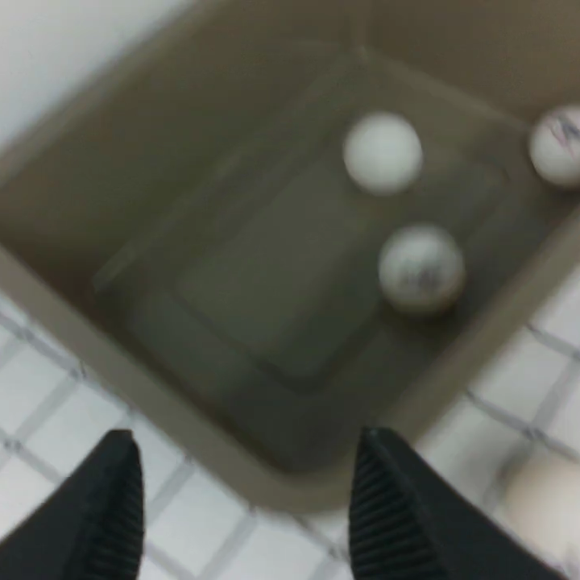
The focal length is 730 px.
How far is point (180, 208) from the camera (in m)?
0.41
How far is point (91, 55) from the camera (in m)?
0.35
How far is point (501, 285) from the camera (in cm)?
36.8
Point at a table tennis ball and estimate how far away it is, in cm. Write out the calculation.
Pixel: (383, 143)
Opposite edges: (357, 123), (409, 184)
Size in the image = √((409 - 357)² + (184 - 123)²) = 80 px
Actual size ≈ 4.4 cm
Distance from the camera = focal length × actual size / size in the image = 730 × 4.4 / 80 = 40.2 cm
